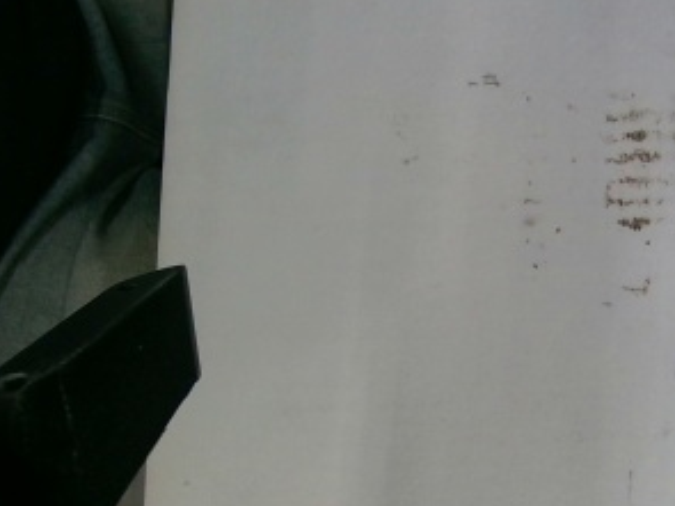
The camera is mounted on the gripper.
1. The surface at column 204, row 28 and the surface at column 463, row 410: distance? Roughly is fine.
0.23 m
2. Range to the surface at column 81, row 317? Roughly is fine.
0.08 m
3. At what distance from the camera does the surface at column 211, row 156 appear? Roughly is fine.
0.25 m
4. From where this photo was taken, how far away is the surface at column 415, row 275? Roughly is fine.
0.24 m
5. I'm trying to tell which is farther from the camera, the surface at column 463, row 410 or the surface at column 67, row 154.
the surface at column 67, row 154
